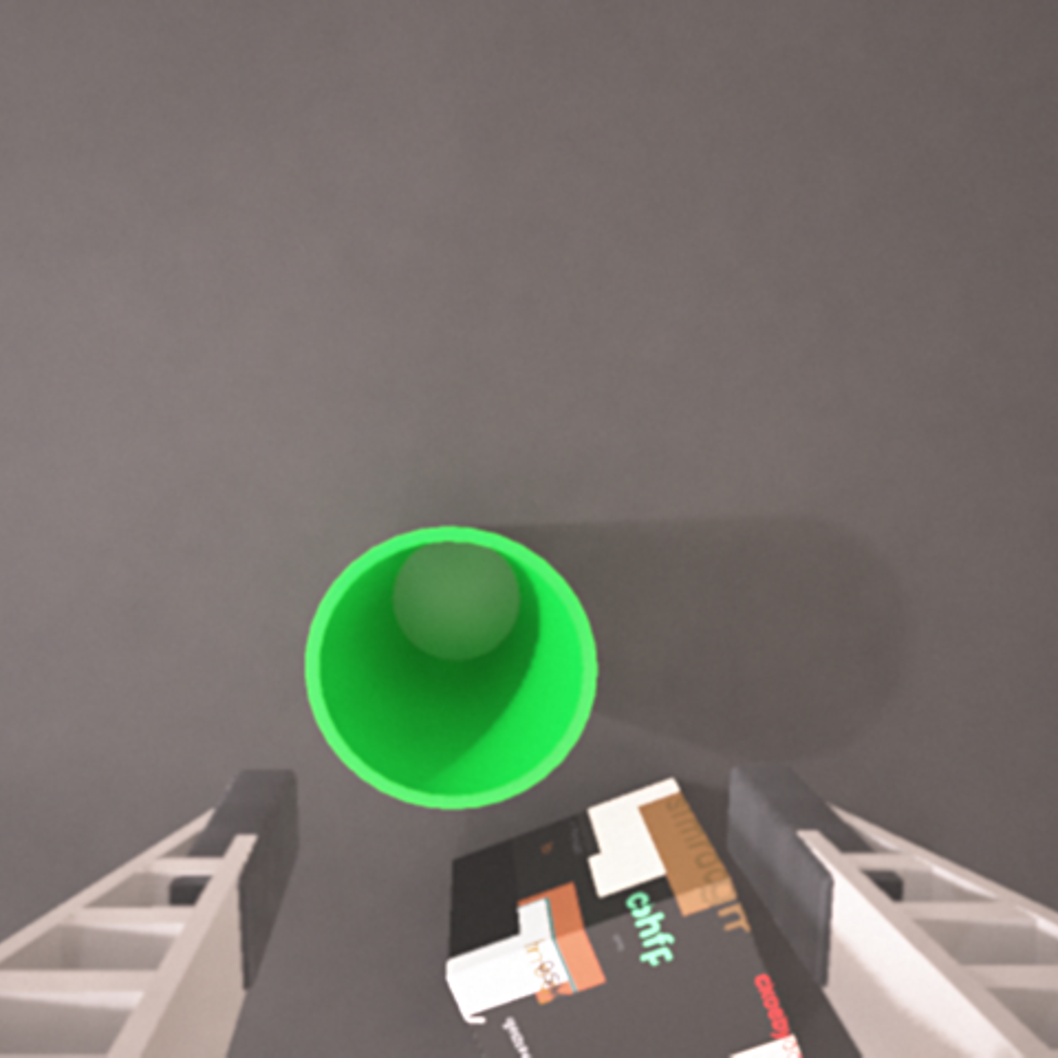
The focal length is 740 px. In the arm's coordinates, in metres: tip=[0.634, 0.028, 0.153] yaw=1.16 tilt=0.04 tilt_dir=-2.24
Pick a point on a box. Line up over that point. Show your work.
Box: pixel (611, 942)
Spot straight below the gripper: (489, 600)
Gap right in the picture ≈ 0.033 m
Gap up in the picture ≈ -0.087 m
Picture right, in the arm's axes = (cos(yaw), sin(yaw)) = (cos(1.16), sin(1.16)) = (0.399, 0.917)
Picture up, in the arm's axes = (-sin(yaw), cos(yaw)) = (-0.917, 0.399)
Move = gap right × picture right + gap up × picture up = 0.033 × (0.399, 0.917) + (-0.087) × (-0.917, 0.399) = (0.093, -0.004) m
New position = tip + move = (0.634, 0.028) + (0.093, -0.004) = (0.727, 0.024) m
Distance to move = √(0.093² + (-0.004)²) = 0.093 m
Lined up before the move (within 0.02 m)? 0.093 ≥ 0.02, so no
